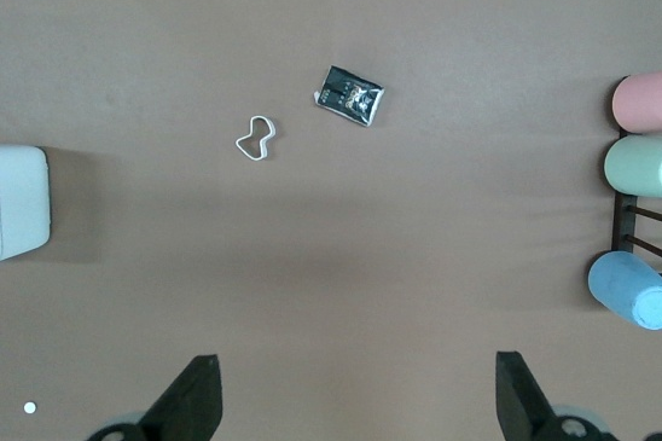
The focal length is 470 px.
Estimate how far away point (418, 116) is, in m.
0.62
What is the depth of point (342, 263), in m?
0.65
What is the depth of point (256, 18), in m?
0.61
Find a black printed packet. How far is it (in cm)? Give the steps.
Position in the image: (350, 96)
Edges: (324, 84), (377, 108)
Apparent span = sqrt((377 - 324)**2 + (108 - 84)**2) = 58 px
Real span ~ 7.4 cm
Depth = focal length * real span / apparent span = 470 * 7.4 / 58 = 60.0 cm
